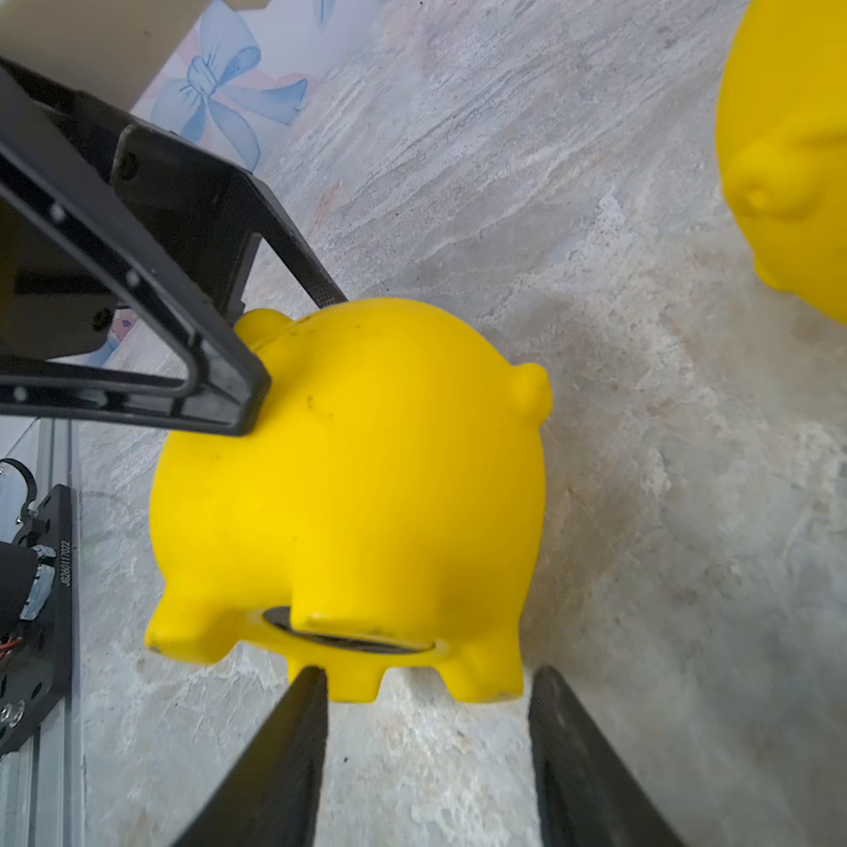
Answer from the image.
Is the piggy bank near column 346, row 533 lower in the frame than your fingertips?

no

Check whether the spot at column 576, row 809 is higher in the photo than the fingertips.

no

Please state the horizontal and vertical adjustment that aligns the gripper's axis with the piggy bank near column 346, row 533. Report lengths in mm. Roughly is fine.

left by 17 mm, then up by 29 mm

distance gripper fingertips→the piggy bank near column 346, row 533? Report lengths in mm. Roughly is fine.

35 mm

